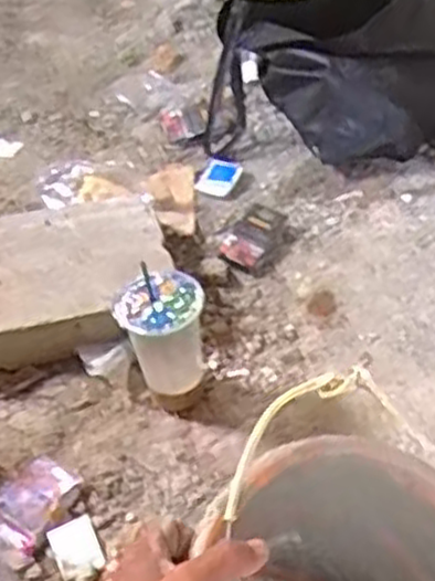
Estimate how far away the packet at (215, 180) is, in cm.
119.7
